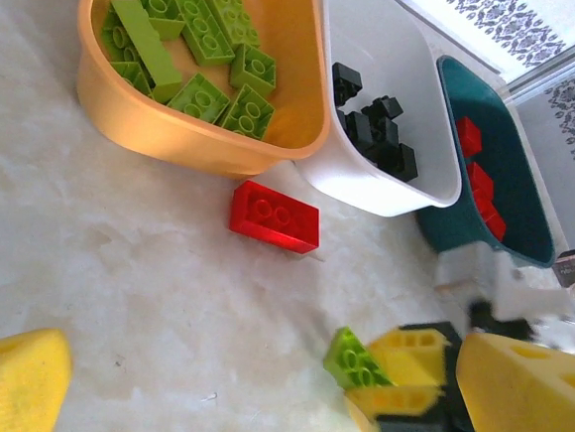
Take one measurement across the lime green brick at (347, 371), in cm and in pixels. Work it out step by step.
Physical size ≈ 2.8 cm
Opposite edges: (336, 381), (369, 354)
Apparent size = sqrt((369 - 336)^2 + (381 - 354)^2) = 43 px
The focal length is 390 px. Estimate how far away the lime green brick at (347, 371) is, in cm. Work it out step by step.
Depth = focal length * physical size / apparent size = 390 * 2.8 / 43 = 25.4 cm
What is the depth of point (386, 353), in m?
0.26
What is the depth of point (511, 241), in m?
0.46
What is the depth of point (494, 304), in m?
0.17
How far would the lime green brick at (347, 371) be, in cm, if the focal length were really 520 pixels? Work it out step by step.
Depth = focal length * physical size / apparent size = 520 * 2.8 / 43 = 33.9 cm
